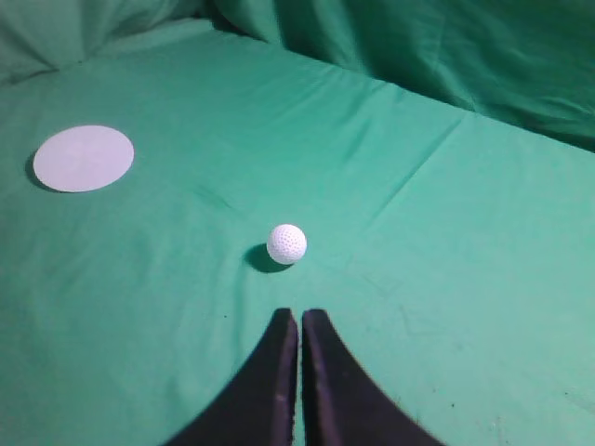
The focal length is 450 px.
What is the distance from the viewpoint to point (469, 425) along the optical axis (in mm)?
350

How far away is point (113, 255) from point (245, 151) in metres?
0.219

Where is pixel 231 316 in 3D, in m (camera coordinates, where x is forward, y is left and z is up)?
(0.427, 0.063, -0.103)

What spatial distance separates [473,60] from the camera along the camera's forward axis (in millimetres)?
669

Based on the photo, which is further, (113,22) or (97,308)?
(113,22)

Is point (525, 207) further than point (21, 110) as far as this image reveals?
No

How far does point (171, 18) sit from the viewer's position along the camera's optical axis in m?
0.871

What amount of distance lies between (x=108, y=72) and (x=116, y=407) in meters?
0.606

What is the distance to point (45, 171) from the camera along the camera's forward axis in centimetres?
57.9

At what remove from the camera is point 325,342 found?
3.77 inches

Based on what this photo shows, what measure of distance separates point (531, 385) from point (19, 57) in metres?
0.827

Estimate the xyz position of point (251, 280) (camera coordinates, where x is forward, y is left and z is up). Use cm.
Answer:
(45.8, 4.8, -7.4)

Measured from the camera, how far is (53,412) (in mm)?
367

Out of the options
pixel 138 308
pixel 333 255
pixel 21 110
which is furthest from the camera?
pixel 21 110

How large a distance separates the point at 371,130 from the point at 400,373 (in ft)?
1.173

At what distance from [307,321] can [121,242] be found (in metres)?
0.440

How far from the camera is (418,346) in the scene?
400mm

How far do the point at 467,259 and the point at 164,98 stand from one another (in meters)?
0.515

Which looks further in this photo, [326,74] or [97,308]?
[326,74]

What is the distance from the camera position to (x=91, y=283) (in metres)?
0.460

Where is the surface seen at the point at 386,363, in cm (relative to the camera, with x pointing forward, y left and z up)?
(38.9, -7.4, -13.3)

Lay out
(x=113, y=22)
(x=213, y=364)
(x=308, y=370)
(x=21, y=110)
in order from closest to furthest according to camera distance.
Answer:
1. (x=308, y=370)
2. (x=213, y=364)
3. (x=21, y=110)
4. (x=113, y=22)

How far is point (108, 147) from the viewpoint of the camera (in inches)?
24.24
